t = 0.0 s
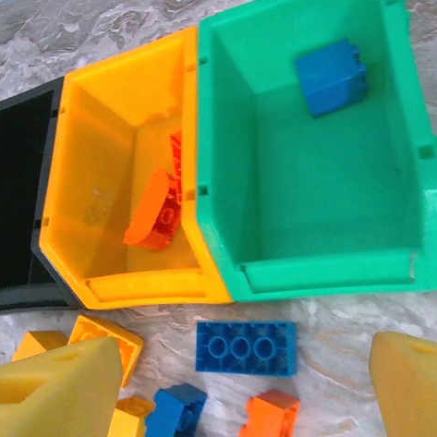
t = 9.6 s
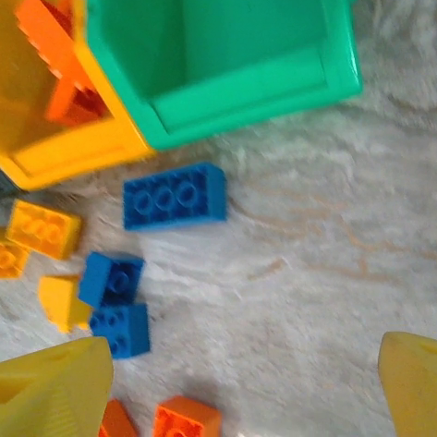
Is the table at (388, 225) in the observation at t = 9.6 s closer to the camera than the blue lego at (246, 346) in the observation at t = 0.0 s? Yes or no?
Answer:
Yes.
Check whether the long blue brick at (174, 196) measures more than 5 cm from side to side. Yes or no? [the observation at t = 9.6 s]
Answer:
No.
